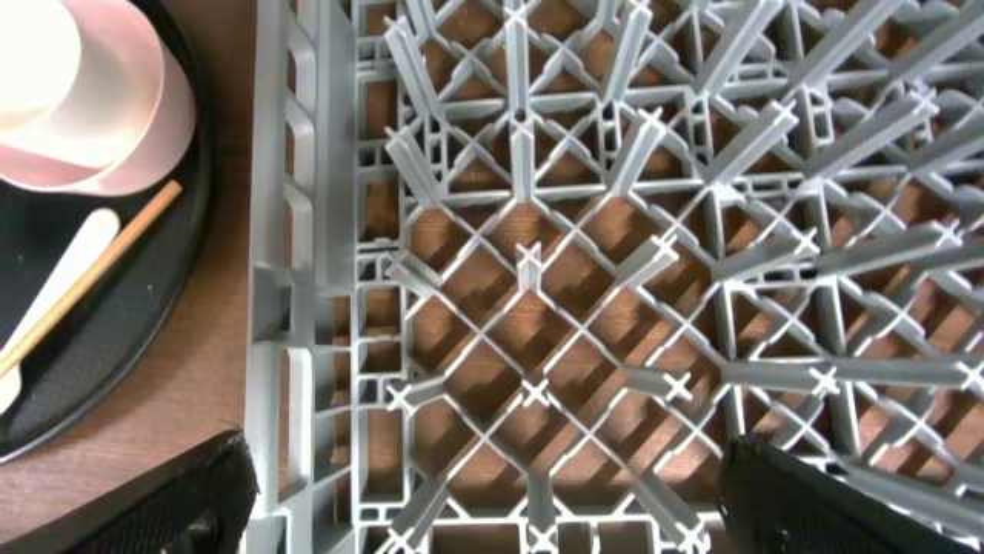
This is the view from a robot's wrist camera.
Compared with the fingertips, the round tray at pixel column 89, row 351 sits off to the side by 24.3 cm left.
Only counting the approach direction, the round tray is forward of the fingertip plane by 18.1 cm.
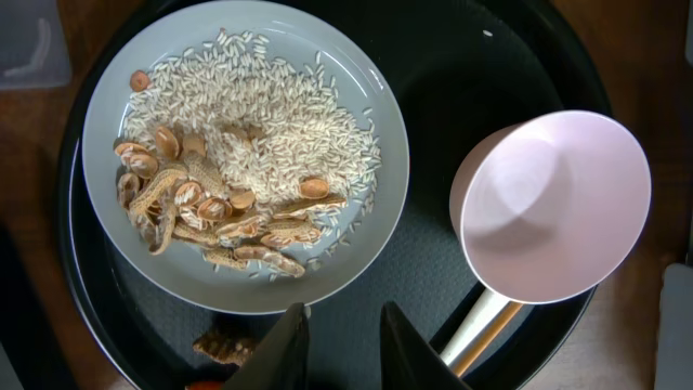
Compared with the fingertips, the round tray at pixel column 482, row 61 sits off to the side by 8.8 cm right.
Only counting the approach direction, the round tray is forward of the fingertip plane by 17.1 cm.
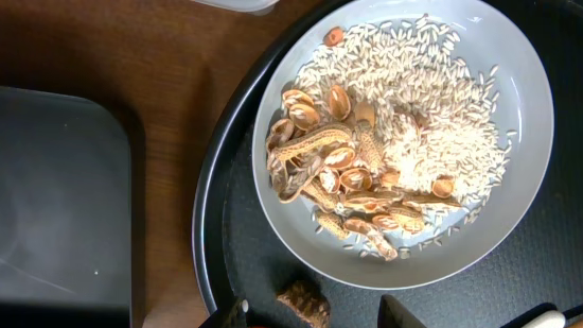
Compared with the fingertips, the round tray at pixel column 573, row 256 sits off to the side by 20.5 cm right.
Only counting the approach direction, the round tray is forward of the fingertip plane by 14.8 cm.
